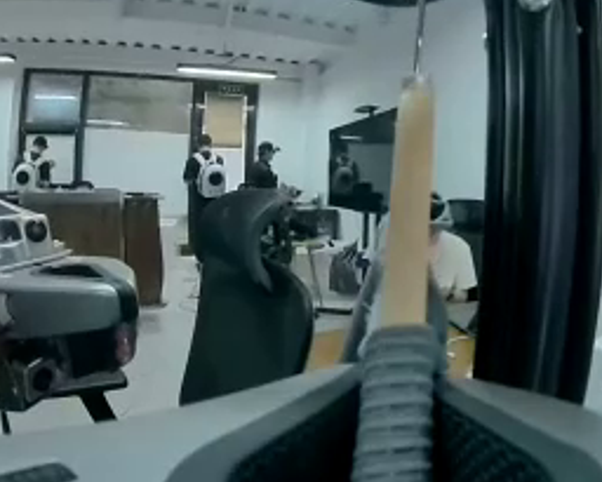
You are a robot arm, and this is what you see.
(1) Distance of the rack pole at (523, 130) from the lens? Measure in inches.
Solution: 4.3
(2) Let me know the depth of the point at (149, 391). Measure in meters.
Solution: 2.061
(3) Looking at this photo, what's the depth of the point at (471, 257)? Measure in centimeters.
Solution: 163.0
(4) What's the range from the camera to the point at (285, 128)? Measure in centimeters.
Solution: 474.8
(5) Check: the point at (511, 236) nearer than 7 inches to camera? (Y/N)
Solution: Y
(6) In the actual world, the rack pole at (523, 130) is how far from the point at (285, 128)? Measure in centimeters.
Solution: 488.2
